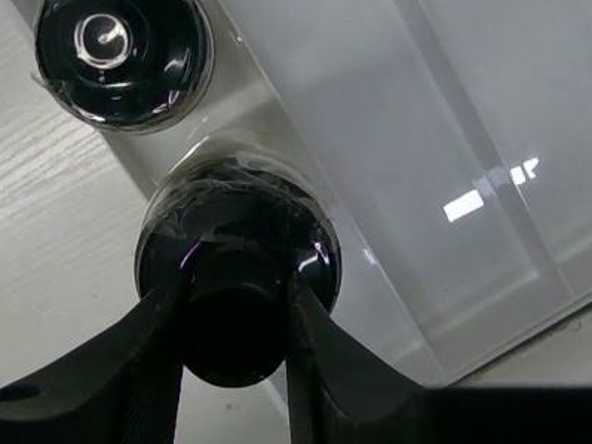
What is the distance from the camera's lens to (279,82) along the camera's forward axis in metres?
0.305

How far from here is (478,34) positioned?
0.313 metres

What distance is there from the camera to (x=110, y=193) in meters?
0.309

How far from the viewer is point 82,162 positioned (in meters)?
0.304

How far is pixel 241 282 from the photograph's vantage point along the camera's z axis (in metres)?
0.133

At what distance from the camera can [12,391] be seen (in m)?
0.074

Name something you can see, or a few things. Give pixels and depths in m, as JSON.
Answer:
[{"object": "squat jar", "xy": [229, 223], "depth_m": 0.158}]

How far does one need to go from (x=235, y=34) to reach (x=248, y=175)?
0.150 metres

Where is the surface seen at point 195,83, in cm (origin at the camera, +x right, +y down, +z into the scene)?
(-3.5, -4.7, 19.7)

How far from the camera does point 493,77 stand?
319mm

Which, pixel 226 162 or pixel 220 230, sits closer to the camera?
pixel 220 230

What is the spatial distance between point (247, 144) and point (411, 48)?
0.130m

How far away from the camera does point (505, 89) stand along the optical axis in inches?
12.63

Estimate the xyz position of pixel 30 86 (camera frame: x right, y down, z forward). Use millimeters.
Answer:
(-138, -70, 292)

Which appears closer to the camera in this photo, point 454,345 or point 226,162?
point 226,162

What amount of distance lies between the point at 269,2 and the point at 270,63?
3.0 cm

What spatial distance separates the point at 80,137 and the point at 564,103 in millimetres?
263

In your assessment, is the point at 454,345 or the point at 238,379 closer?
the point at 238,379
